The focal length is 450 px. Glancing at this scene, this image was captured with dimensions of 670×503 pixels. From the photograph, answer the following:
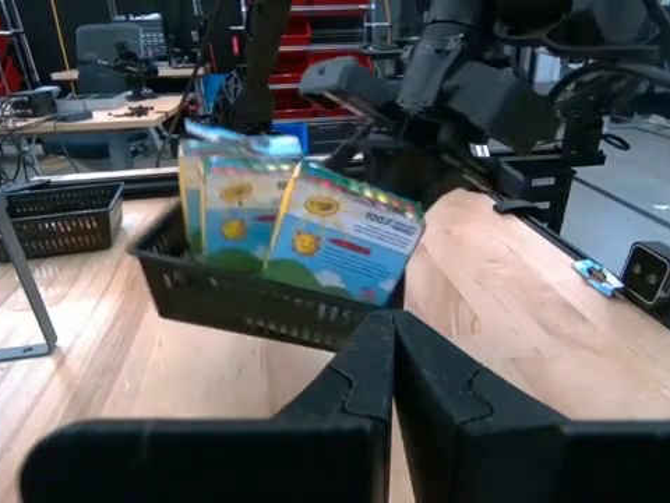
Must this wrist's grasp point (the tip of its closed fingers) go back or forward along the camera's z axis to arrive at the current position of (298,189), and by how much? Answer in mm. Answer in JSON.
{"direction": "forward", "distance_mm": 121}

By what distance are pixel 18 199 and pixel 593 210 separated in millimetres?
3028

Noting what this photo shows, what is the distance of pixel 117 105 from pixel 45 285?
6.352ft

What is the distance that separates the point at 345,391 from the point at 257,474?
0.106 feet

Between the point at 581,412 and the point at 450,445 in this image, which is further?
the point at 581,412

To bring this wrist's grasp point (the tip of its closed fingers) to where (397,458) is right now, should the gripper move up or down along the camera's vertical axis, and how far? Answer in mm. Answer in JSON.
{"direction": "down", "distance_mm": 105}

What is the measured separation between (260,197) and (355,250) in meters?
0.060

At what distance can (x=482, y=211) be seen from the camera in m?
0.624

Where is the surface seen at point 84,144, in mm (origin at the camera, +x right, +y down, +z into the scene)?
(-1182, -505, 2171)

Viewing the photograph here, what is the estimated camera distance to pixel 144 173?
2.597 ft

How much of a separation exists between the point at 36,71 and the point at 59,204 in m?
3.811

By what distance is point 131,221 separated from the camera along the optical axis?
639mm

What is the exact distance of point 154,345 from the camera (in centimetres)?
38.0

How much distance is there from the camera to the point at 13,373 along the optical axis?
0.356 metres

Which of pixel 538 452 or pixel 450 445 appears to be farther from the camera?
pixel 450 445

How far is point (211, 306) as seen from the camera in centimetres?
26.7

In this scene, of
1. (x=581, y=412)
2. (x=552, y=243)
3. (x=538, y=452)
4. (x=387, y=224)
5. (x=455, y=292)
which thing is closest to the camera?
(x=538, y=452)

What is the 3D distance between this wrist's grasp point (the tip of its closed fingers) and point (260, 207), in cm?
15.8

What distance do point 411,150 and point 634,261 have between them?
0.259 m

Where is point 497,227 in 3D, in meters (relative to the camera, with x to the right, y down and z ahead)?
(0.209, -0.031, 0.572)

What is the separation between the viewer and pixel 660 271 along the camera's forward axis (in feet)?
1.220

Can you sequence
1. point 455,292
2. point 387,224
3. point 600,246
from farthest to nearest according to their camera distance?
point 600,246 → point 455,292 → point 387,224

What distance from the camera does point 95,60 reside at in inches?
96.65

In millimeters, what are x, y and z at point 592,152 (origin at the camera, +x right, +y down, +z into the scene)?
(473, -181, 809)

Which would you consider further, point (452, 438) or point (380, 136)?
point (380, 136)

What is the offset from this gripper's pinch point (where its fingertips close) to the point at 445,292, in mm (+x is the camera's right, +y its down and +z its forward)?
(94, 20, 327)

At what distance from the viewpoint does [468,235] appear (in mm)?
553
